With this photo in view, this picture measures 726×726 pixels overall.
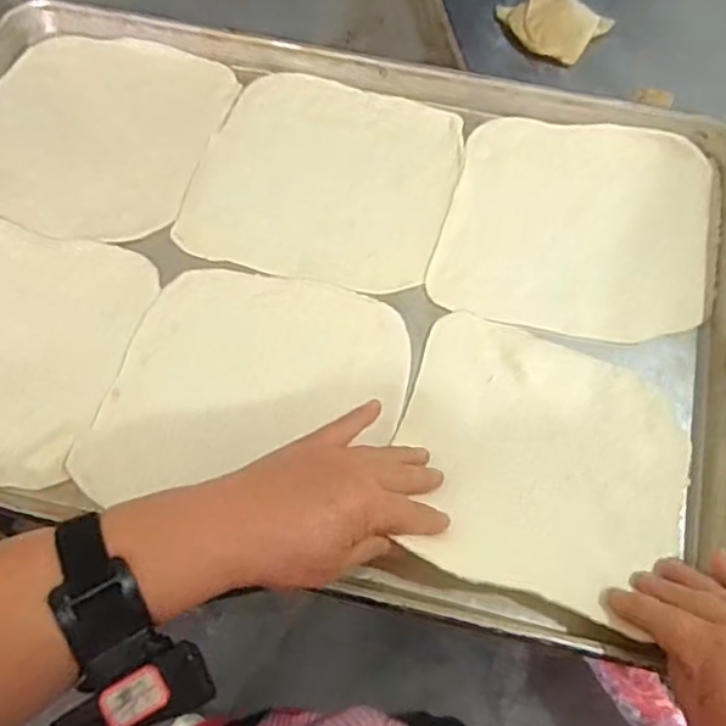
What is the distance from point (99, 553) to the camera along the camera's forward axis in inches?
12.65

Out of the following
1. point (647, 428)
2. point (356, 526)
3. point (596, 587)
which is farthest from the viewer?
point (647, 428)

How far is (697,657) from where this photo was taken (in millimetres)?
338

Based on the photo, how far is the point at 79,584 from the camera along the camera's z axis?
0.312m

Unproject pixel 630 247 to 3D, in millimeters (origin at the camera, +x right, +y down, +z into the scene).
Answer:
(198, -85, 522)

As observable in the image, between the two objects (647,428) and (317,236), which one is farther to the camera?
(317,236)

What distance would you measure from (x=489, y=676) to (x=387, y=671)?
0.589ft

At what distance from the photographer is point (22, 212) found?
0.532 metres

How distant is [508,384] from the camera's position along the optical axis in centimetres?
47.6

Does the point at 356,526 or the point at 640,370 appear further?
the point at 640,370

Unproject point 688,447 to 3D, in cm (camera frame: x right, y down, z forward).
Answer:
(21.4, 5.6, 45.9)

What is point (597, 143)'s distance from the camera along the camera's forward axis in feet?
1.824

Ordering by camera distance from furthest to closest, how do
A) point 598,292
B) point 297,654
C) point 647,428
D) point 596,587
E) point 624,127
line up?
point 297,654 → point 624,127 → point 598,292 → point 647,428 → point 596,587

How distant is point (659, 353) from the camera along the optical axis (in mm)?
485

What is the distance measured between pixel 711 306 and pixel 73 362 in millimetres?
450

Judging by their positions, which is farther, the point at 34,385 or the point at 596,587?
the point at 34,385

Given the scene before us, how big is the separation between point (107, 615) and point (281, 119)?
15.91 inches

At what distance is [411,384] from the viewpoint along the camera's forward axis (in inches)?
18.72

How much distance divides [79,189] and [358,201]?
21.4cm

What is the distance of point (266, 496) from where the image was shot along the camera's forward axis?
1.174 feet

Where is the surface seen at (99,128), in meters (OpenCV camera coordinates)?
(-0.212, -0.188, 0.564)

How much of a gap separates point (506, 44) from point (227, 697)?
115.2cm

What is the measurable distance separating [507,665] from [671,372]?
3.077 ft
